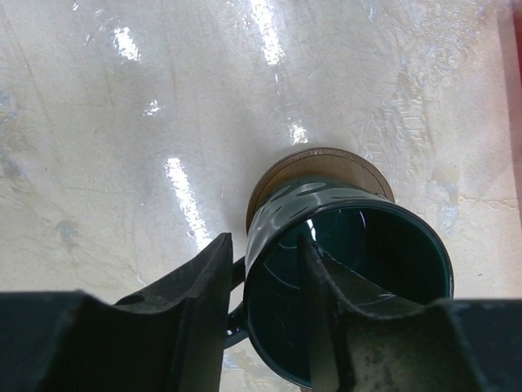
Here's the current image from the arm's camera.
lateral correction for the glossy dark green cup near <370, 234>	right
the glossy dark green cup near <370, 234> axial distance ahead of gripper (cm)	3
